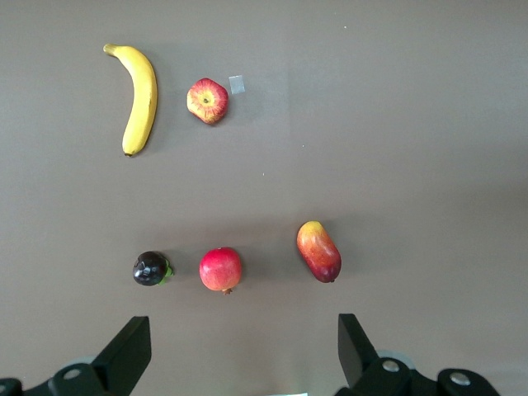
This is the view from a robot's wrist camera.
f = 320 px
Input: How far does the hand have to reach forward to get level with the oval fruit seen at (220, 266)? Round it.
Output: 39 centimeters
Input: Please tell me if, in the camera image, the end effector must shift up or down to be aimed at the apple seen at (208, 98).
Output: up
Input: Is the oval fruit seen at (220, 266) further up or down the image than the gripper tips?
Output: up
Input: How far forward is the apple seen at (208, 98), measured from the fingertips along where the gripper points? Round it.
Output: 38 centimeters
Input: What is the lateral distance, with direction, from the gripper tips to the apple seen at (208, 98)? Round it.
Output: left: 9 centimeters
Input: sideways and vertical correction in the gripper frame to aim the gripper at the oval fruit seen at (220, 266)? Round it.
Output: left: 7 centimeters, down: 9 centimeters
